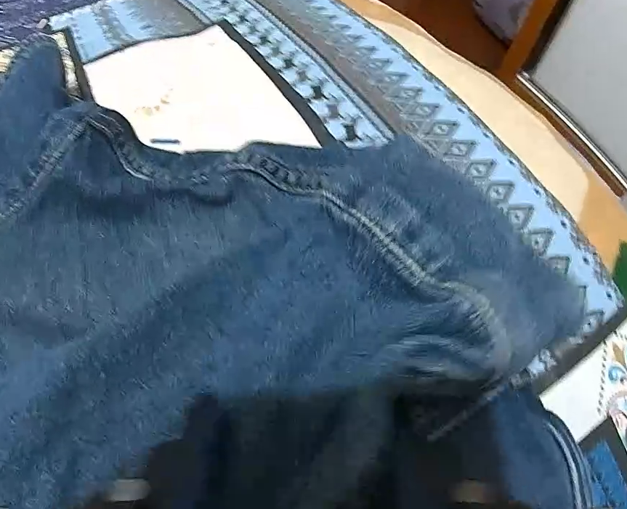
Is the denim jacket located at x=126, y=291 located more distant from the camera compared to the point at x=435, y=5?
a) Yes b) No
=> b)
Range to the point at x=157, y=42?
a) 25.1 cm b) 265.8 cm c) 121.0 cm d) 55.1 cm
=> a)
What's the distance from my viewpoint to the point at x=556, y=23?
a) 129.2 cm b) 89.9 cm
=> b)
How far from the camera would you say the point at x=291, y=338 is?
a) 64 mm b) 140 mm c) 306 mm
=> b)
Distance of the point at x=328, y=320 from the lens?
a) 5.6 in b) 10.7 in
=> a)
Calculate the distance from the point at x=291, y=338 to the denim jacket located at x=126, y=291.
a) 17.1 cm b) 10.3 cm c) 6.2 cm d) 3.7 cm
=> c)
